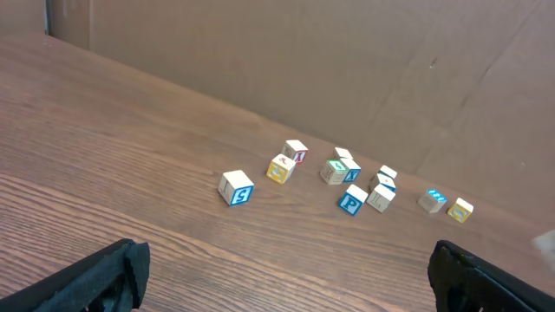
1. gripper aperture needed for the pale wooden cube @ (236, 187)?
3.8 cm.
2. For the whitish cube @ (432, 200) and the pale wooden cube @ (236, 187), which is farther from the camera?
The whitish cube.
